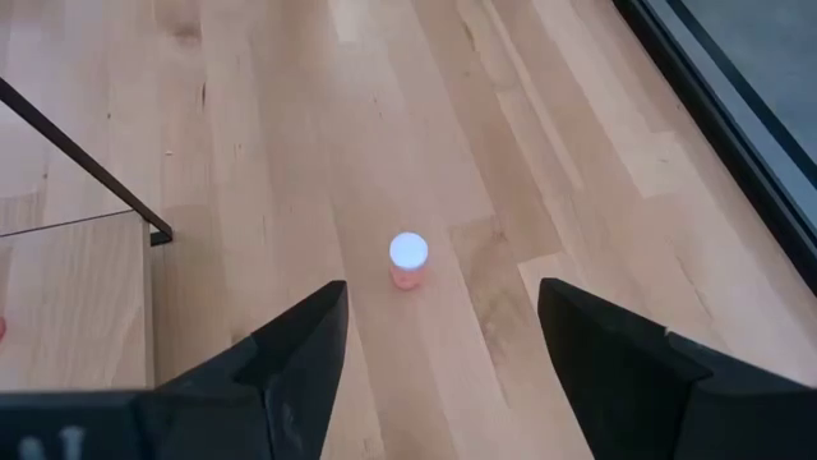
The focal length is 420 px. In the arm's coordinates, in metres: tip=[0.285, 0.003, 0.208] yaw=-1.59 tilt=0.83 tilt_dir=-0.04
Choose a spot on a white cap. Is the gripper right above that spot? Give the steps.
White cap: at (410, 247)
Spot straight below the gripper: (417, 389)
Error right in the picture: about -0.007 m
Error up in the picture: about 0.085 m
Picture right, in the arm's axes = (cos(yaw), sin(yaw)) = (cos(-1.59), sin(-1.59)) = (-0.019, -1.000)
Picture up, in the arm's axes = (-sin(yaw), cos(yaw)) = (1.000, -0.019)
Move = error right * picture right + error up * picture up = -0.007 * (-0.019, -1.000) + 0.085 * (1.000, -0.019) = (0.085, 0.005) m
Target = tip + move = (0.285, 0.003) + (0.085, 0.005) = (0.370, 0.008) m
Length of the move = sqrt(0.085^2 + 0.005^2) = 0.085 m
Lined up (within 0.02 m)? 0.085 >= 0.02, so no
